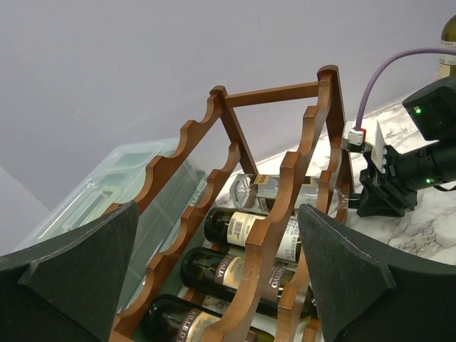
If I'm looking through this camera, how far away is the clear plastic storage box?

51.5cm

